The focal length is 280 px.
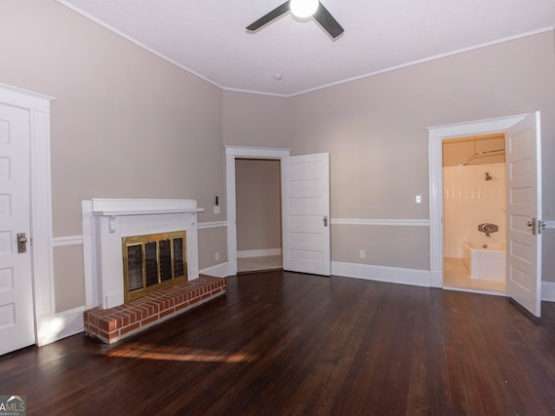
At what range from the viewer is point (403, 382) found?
189cm

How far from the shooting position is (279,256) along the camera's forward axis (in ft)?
21.4

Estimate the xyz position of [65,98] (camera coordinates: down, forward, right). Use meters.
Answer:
(-1.04, 2.64, -2.01)

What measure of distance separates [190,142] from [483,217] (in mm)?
5620

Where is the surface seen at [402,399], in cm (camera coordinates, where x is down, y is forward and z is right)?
(118, 171, 76)

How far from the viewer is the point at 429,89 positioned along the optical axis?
3.90 m

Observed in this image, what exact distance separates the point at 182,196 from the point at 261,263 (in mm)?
2480

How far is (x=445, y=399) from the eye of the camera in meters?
1.72

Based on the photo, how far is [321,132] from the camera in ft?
15.5

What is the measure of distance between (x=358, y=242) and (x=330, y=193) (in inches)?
36.0

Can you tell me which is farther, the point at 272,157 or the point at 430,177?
the point at 272,157

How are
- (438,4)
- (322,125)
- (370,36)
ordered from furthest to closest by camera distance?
(322,125) > (370,36) > (438,4)

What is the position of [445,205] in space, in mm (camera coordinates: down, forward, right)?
(-58, 5876, 3517)

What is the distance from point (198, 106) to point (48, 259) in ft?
9.02

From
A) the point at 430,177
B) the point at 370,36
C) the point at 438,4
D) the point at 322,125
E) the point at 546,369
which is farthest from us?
the point at 322,125

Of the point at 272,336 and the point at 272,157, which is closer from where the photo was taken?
the point at 272,336

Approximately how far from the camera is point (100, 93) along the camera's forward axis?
292 cm

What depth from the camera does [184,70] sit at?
3954 mm

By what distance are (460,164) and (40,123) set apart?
6.63 meters

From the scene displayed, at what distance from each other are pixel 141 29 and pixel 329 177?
10.4 feet

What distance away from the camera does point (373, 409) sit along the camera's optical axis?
1634mm

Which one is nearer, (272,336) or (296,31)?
(272,336)

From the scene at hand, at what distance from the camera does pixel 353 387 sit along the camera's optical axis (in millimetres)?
1841
